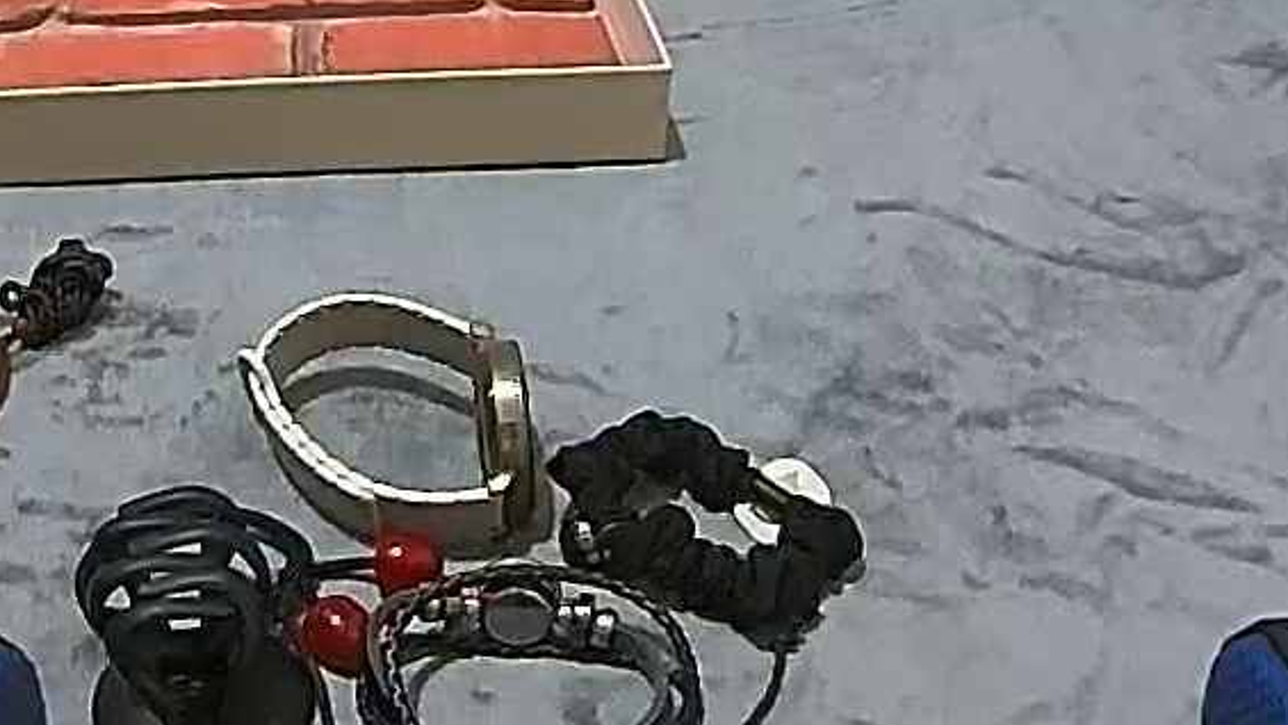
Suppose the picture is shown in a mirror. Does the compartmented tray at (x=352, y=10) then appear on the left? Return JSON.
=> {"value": "no"}
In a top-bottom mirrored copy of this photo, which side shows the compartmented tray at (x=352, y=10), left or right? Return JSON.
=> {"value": "left"}
